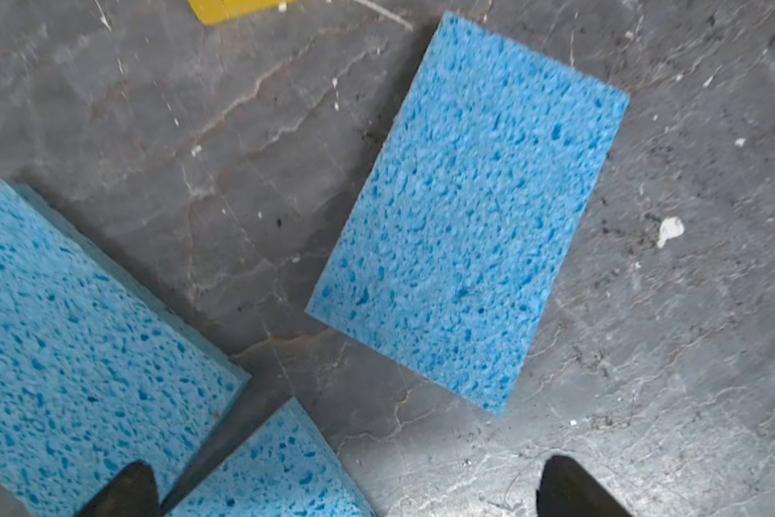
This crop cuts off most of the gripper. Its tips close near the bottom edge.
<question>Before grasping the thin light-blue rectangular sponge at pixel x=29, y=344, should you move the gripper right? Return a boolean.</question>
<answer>false</answer>
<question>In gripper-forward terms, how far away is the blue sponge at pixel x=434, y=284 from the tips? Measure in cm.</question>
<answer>About 8.3 cm, forward only.</answer>
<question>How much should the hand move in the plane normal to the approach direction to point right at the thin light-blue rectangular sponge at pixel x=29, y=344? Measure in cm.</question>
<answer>Move the gripper 11.9 cm to the left and 3.0 cm down.</answer>
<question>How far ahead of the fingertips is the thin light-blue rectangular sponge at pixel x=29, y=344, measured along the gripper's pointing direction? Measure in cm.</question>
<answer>Approx. 7.8 cm.</answer>
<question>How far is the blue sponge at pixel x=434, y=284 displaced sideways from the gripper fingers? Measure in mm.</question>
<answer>Close to 31 mm to the right.</answer>
